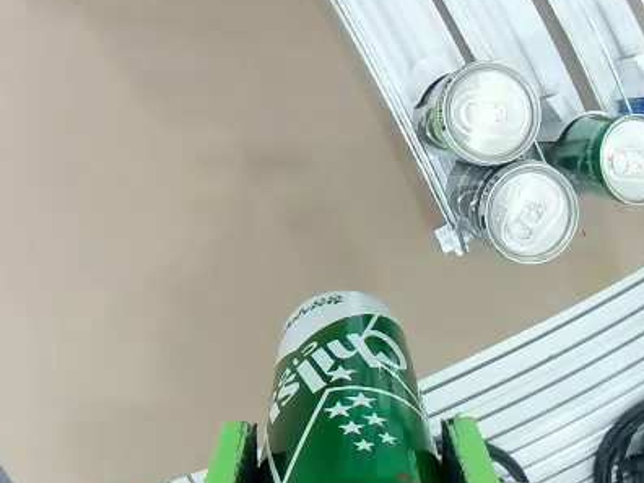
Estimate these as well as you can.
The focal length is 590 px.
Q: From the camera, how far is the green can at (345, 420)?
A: ~13.0 centimetres
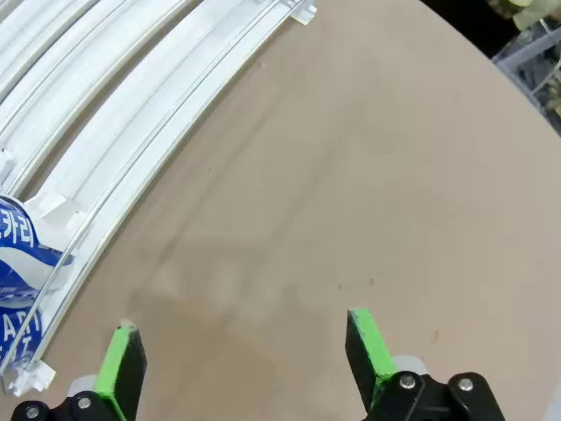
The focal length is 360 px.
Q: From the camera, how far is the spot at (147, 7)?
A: ~26.0 centimetres
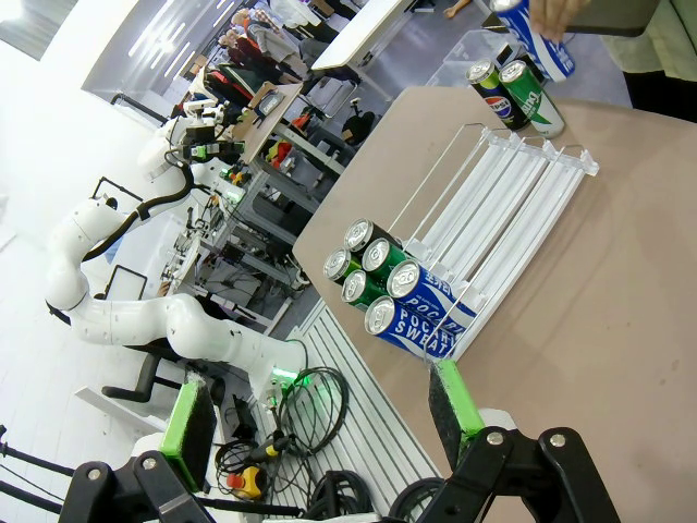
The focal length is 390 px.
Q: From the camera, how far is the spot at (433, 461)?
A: ~48.8 centimetres
